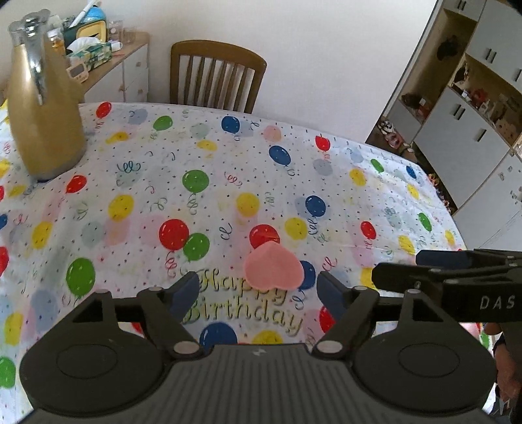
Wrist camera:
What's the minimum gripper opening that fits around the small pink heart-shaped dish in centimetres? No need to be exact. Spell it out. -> eight centimetres
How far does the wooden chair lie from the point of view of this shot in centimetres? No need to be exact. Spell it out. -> one hundred one centimetres
